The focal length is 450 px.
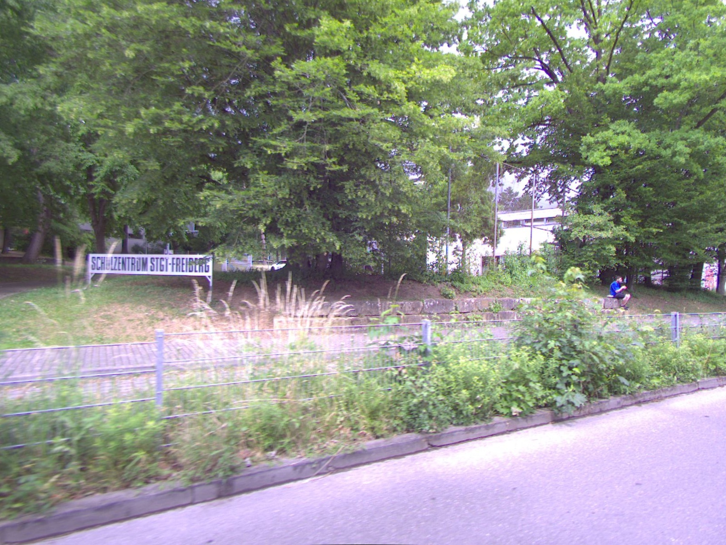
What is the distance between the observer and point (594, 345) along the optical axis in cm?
494

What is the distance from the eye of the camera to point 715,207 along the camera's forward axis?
17036mm

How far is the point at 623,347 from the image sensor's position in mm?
5449

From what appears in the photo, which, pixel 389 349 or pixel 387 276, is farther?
pixel 387 276

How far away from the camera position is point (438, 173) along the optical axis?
9.80 meters

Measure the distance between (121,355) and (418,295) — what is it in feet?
25.2

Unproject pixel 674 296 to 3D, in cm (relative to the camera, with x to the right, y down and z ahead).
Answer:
(1548, 113, 2205)

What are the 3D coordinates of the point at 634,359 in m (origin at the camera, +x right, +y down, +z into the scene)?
(3.60, 1.10, 5.90)

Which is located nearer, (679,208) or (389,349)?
(389,349)

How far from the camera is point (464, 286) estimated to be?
1399 cm

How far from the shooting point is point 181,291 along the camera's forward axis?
451 inches

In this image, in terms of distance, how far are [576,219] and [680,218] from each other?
3.74 metres

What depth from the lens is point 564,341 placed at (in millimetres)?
5876

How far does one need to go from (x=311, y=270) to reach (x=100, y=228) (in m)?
20.8

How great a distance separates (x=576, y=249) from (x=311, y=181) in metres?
12.8

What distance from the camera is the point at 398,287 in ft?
43.3

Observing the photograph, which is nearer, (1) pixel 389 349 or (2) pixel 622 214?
(1) pixel 389 349

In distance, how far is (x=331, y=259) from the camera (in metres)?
15.8

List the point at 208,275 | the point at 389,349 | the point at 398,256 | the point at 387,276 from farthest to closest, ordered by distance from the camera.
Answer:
the point at 387,276 > the point at 398,256 > the point at 208,275 > the point at 389,349

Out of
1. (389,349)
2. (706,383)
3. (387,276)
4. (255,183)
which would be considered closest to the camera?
(389,349)

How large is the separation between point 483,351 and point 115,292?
975 cm

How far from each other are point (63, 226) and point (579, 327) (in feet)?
134

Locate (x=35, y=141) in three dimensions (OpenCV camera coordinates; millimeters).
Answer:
(-9505, -3633, 13068)
